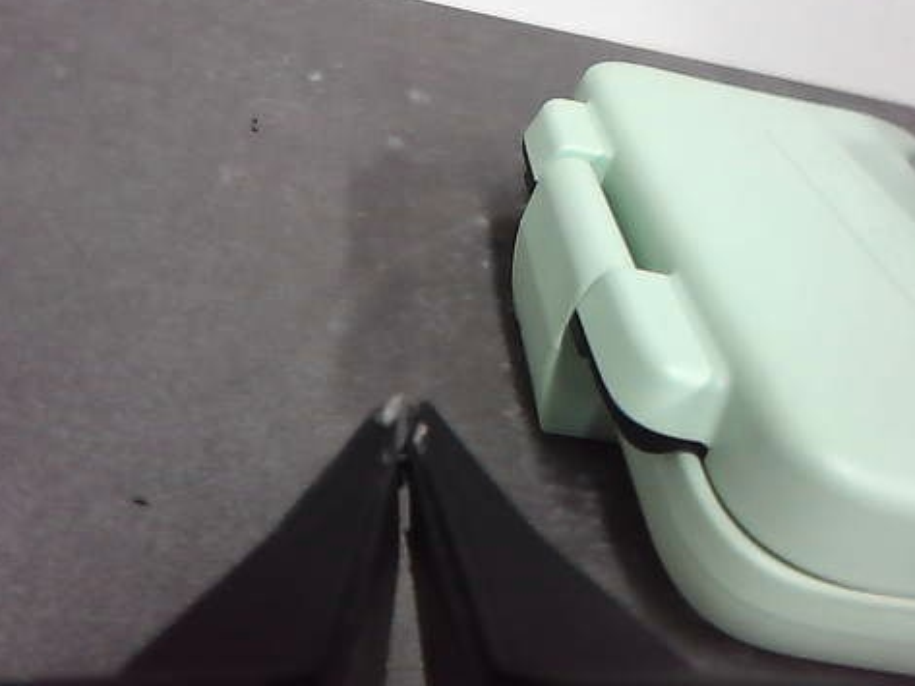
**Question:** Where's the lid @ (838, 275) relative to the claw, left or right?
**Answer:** right

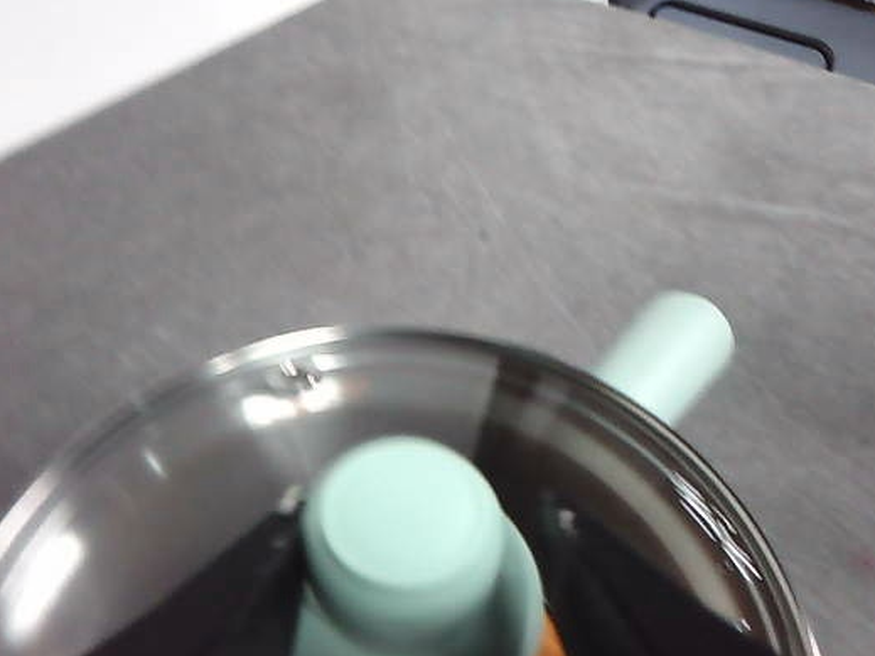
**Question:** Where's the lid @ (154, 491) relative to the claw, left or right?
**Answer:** left

